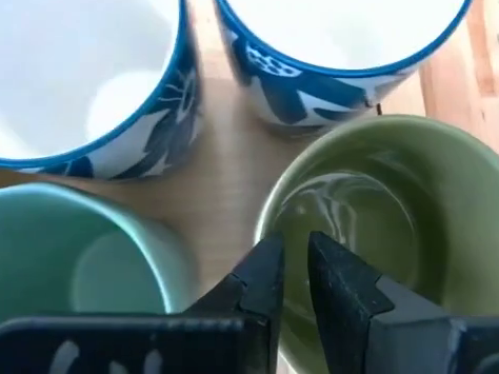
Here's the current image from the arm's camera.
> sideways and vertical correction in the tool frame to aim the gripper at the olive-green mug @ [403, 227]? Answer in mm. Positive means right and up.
64, -29
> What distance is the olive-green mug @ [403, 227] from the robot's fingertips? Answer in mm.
101
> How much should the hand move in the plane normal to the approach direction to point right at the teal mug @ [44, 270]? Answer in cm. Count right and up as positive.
-11.1, -3.2
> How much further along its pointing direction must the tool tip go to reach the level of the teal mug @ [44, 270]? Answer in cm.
3.4
